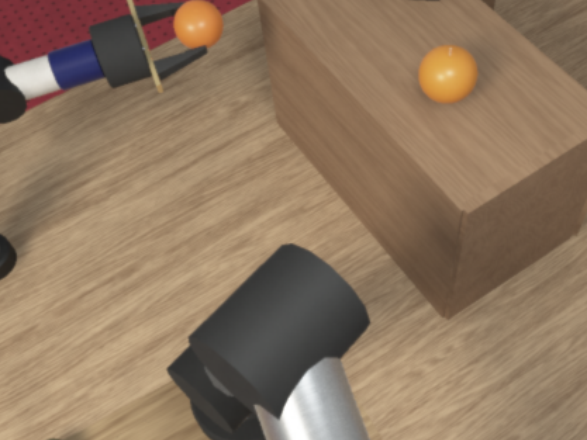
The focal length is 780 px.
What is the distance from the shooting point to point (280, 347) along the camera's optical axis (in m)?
0.634

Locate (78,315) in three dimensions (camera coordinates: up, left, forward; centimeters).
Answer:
(-13.8, 31.0, 113.5)

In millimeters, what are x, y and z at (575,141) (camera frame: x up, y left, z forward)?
(91, -325, 889)

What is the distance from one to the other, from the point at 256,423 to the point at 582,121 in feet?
1.784

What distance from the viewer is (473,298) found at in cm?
107.5

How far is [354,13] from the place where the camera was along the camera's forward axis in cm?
103.2

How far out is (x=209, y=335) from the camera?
0.645m

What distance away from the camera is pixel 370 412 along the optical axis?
1.018m

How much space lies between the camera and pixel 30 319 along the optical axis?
1.138m

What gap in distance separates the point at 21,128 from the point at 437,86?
2.504ft

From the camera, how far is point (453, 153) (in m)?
0.895

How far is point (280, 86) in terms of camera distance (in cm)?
118.1

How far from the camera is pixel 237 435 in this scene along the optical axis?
98.2 cm

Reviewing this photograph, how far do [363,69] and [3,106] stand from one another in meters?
0.437

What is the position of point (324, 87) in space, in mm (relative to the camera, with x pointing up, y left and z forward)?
(173, -41, 1025)
